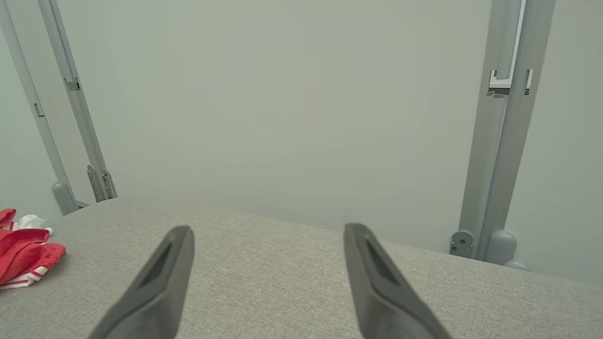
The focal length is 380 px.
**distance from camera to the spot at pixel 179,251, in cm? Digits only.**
9.2

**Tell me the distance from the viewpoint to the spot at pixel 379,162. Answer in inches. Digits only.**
27.3

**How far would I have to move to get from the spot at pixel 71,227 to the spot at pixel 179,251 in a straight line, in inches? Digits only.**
20.2

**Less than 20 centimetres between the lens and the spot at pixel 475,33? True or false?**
false

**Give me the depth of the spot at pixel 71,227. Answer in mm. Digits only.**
504

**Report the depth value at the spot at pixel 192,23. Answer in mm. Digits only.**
767

